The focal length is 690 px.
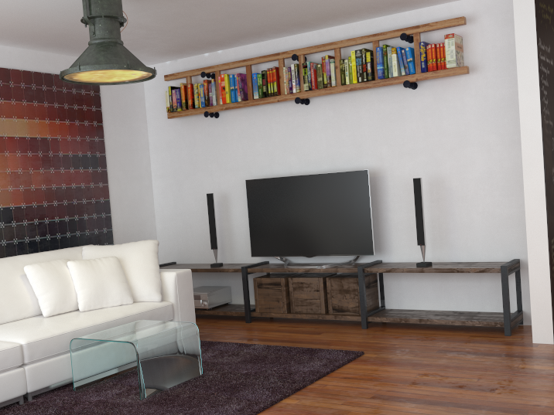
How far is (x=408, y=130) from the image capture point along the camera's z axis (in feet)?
18.1

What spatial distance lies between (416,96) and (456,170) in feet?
2.23

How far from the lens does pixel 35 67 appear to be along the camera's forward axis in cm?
600

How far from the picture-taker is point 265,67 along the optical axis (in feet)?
20.5

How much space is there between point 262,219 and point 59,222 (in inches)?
69.9

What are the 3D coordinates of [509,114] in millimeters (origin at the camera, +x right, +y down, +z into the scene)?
(1740, -695, 5080)

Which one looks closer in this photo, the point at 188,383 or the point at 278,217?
the point at 188,383

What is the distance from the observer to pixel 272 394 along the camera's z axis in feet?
12.6

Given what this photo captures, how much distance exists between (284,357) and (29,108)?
3097mm

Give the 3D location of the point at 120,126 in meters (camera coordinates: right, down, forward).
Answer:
(-1.52, -0.79, 6.78)

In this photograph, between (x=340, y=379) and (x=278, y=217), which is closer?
(x=340, y=379)

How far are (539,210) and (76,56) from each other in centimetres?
425

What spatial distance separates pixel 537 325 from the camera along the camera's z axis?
4.54 meters

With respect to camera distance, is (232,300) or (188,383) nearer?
(188,383)

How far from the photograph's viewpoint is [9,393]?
399 cm

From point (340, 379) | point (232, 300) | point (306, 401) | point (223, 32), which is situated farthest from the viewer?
point (232, 300)

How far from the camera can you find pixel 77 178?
630cm

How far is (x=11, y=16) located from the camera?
490cm

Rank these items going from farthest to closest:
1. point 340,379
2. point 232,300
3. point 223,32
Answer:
point 232,300, point 223,32, point 340,379

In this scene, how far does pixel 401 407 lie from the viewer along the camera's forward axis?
349 centimetres

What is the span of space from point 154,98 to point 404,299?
10.7 feet

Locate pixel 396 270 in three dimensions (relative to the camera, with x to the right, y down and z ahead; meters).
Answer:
(0.93, 0.49, 5.29)

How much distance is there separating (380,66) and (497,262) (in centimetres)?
178
